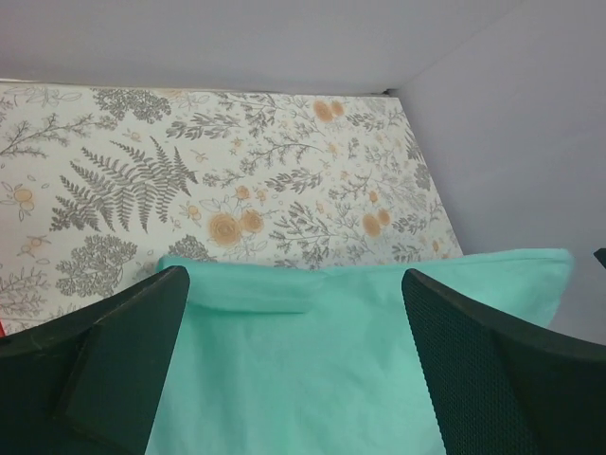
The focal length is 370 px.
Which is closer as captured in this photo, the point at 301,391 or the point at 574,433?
the point at 574,433

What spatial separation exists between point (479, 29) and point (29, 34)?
2.190 feet

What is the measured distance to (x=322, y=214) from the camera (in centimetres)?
53.3

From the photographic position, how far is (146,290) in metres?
0.11

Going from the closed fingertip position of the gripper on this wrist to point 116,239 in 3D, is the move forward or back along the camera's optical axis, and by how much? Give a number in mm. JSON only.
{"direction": "forward", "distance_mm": 205}

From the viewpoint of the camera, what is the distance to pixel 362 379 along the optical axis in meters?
0.43

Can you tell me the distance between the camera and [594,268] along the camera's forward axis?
617 millimetres

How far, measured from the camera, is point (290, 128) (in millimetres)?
547

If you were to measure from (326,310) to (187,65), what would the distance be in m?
0.33

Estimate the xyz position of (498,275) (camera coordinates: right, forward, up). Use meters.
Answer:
(0.255, 0.464, -0.056)

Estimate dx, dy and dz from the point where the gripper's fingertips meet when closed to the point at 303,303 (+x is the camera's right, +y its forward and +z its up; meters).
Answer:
(0.010, 0.267, -0.063)

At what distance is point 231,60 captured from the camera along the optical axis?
45.8 cm

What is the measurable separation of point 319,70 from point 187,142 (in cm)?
25.3

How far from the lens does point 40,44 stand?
329 millimetres

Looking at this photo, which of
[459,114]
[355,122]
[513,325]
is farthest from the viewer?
[459,114]

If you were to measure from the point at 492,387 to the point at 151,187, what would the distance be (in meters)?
0.38

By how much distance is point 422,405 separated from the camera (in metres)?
0.45

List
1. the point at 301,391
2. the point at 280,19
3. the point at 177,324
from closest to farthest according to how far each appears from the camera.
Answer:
1. the point at 177,324
2. the point at 301,391
3. the point at 280,19

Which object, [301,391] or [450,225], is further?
[450,225]

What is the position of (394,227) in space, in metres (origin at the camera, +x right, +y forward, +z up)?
(0.168, 0.631, 0.007)

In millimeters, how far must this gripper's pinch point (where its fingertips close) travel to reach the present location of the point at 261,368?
259

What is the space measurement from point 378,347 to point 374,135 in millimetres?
393

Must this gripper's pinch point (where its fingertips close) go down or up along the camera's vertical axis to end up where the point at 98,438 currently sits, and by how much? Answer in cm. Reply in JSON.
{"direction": "down", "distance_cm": 3.0}

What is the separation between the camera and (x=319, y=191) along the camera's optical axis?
0.54m

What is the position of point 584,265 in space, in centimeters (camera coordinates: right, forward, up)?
(49.2, 62.4, -5.9)

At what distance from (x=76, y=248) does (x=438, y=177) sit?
673 mm
